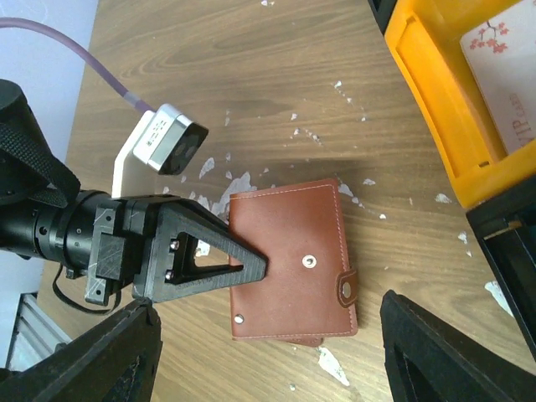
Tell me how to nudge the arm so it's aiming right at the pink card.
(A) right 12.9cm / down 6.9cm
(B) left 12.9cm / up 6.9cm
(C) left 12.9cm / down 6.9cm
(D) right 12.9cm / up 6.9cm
(D) right 12.9cm / up 6.9cm
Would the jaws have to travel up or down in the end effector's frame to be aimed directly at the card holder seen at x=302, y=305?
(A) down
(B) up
(A) down
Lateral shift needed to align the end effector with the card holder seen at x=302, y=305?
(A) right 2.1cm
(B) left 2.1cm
(A) right 2.1cm
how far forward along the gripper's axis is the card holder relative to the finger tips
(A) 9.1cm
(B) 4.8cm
(A) 9.1cm
